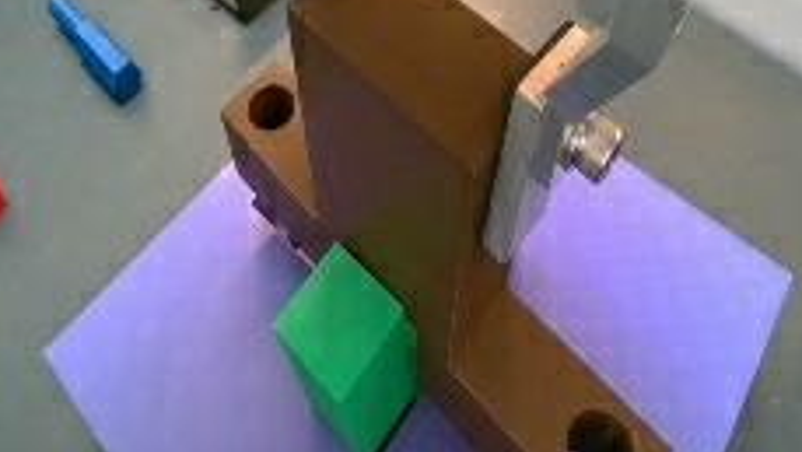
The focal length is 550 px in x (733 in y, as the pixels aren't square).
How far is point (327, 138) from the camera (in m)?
0.169
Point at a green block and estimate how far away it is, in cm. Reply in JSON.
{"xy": [348, 341], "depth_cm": 16.8}
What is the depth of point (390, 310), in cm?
17.3
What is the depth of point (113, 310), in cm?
23.9
